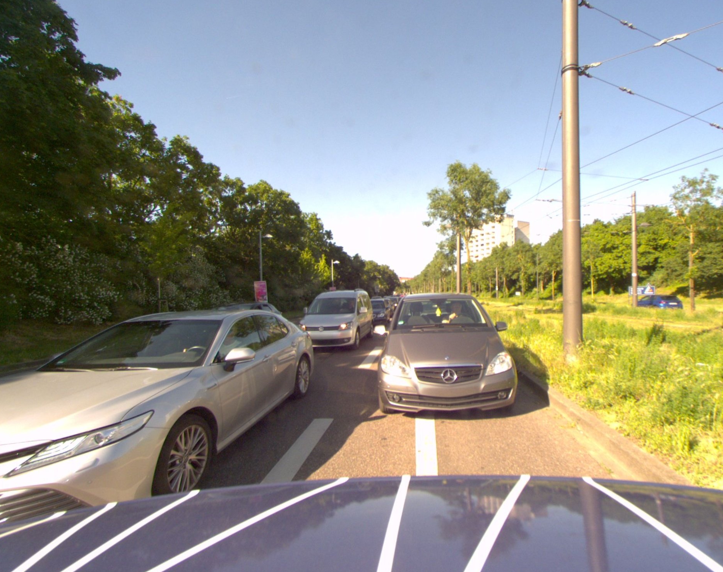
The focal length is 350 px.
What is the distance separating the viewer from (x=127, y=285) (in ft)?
67.7

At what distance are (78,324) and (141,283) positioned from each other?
5542mm

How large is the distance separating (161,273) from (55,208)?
933cm

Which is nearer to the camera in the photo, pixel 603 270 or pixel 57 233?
pixel 57 233

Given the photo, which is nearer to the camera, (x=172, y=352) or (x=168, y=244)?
(x=172, y=352)

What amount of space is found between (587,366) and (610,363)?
2.00 feet

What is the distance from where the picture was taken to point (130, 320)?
1860cm

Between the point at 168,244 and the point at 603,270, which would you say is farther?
the point at 603,270

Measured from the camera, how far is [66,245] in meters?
18.4

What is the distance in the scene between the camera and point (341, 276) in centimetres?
6248

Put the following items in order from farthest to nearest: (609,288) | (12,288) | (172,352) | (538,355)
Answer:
(609,288) → (12,288) → (538,355) → (172,352)

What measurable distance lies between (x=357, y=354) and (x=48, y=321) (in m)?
13.4

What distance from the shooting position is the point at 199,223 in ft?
85.7

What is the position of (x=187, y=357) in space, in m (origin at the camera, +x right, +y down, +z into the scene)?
(-2.11, 0.89, 4.69)

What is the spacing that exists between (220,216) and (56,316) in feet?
45.3

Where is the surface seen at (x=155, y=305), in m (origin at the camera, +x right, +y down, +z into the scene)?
(-10.84, 1.12, 20.59)

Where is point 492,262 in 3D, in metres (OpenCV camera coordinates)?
(22.62, -4.04, 57.51)

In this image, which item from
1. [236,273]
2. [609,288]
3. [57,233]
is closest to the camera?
[57,233]

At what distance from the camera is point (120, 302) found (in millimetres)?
17188

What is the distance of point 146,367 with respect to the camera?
15.6 feet

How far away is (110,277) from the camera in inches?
741

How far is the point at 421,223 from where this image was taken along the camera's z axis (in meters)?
20.6

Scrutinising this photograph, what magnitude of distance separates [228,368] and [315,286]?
44956 mm
